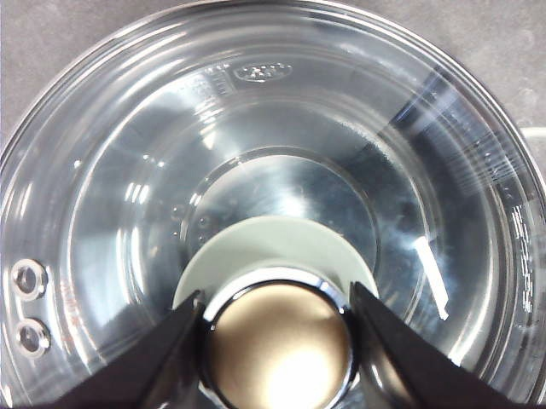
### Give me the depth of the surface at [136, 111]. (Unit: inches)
Roughly 7.5 in from the viewpoint.

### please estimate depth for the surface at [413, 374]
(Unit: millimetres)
It's roughly 69 mm from the lens.

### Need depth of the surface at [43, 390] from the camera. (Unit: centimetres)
About 16.8 cm from the camera.

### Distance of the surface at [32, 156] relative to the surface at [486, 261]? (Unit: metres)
Close to 0.209 m.

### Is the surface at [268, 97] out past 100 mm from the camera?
yes

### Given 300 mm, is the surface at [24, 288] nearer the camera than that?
yes

